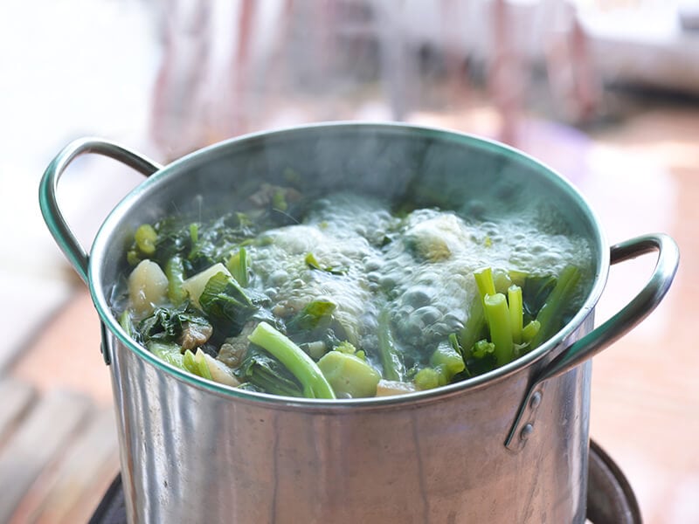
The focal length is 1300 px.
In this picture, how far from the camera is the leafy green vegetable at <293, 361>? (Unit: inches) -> 26.5 in
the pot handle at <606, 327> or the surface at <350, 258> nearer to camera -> The pot handle at <606, 327>
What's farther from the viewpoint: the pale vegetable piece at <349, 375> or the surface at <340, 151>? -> The surface at <340, 151>
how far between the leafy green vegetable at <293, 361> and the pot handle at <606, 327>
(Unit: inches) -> 6.3 in
